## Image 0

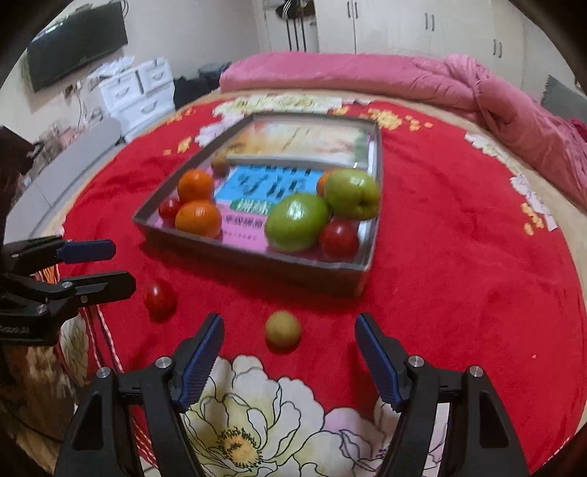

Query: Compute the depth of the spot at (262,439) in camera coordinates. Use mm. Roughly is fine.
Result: 101 mm
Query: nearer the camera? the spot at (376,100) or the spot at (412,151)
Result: the spot at (412,151)
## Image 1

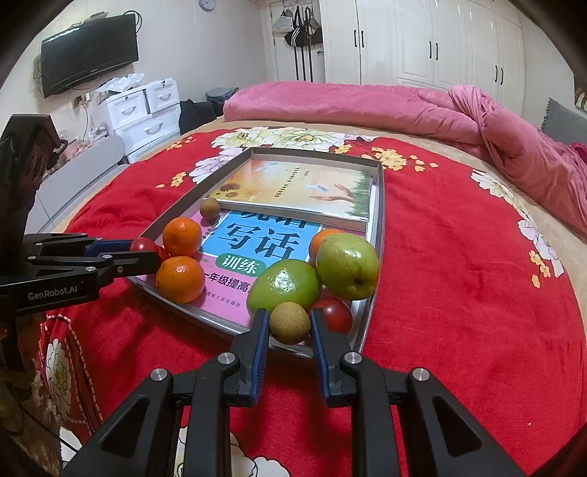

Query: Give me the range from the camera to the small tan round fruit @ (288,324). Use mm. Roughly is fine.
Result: 113 mm
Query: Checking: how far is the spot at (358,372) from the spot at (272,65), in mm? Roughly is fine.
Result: 3710 mm
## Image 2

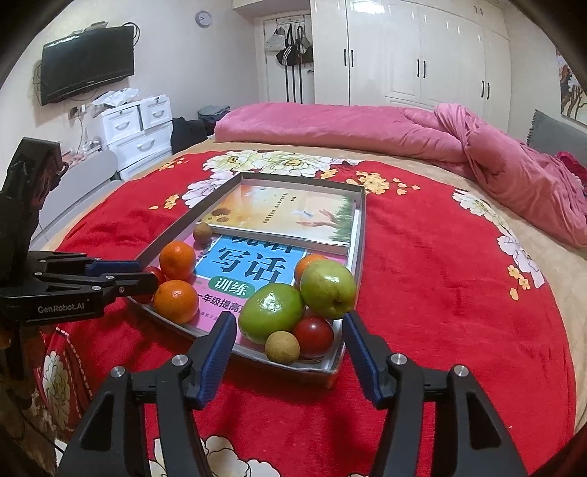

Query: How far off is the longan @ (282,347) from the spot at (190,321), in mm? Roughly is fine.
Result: 98 mm
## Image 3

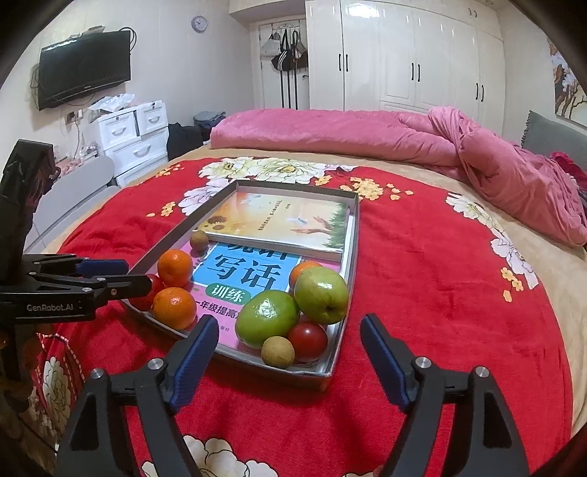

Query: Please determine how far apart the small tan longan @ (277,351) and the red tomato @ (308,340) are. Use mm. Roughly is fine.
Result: 24 mm
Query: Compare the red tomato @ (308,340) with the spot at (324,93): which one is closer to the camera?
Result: the red tomato @ (308,340)
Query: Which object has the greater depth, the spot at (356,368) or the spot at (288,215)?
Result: the spot at (288,215)
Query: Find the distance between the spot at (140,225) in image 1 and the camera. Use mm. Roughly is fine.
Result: 282 mm
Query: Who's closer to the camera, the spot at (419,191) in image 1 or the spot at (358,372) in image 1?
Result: the spot at (358,372) in image 1
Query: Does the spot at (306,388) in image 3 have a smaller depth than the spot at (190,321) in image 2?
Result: yes
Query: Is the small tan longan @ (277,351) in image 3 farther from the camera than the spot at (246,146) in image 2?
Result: no
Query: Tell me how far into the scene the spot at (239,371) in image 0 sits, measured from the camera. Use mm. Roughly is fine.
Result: 131 mm
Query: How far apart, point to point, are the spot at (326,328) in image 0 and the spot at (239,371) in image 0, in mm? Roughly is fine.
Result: 64 mm
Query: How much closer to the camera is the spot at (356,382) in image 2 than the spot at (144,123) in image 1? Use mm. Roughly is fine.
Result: 869 mm
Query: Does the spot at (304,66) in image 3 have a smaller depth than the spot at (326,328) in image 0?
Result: no
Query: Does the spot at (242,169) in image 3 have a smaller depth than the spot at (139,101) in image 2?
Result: yes
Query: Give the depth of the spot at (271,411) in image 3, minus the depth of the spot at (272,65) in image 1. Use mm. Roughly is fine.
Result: -2277 mm
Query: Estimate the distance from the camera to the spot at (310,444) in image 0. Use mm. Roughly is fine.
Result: 96 mm
